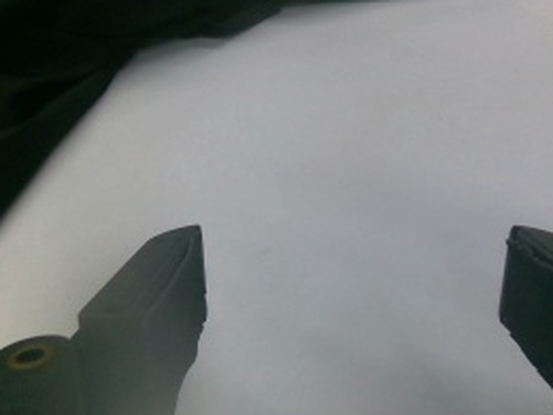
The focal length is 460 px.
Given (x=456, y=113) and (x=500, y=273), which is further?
(x=456, y=113)

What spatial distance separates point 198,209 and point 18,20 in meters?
0.137

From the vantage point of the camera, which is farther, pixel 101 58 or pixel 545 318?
pixel 101 58

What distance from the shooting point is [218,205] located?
175 mm

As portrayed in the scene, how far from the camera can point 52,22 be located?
23.2 centimetres

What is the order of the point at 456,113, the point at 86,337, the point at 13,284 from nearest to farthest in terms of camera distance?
the point at 86,337 < the point at 13,284 < the point at 456,113

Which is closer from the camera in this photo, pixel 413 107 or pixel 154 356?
pixel 154 356

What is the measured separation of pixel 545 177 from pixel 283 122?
106 mm

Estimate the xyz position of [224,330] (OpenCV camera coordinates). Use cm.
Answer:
(-1.6, 3.8, 14.2)

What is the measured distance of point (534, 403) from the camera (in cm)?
11.7

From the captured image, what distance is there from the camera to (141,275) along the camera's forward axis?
0.077 metres

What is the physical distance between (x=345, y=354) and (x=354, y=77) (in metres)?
0.133

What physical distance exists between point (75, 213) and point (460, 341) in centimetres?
14.3

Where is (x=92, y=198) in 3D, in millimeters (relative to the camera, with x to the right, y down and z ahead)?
(-71, -3, 185)

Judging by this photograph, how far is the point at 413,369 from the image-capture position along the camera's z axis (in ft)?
0.416

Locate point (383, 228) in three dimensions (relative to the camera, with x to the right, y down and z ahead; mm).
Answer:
(38, 7, 159)

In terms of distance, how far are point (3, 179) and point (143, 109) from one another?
0.064 meters

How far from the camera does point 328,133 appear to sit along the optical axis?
192 millimetres

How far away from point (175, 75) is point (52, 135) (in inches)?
2.44

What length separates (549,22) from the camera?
0.744ft

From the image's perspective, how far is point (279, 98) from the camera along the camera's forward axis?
0.689 ft

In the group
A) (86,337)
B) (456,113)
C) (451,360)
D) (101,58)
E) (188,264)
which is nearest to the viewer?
(86,337)

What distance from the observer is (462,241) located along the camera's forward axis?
0.151m
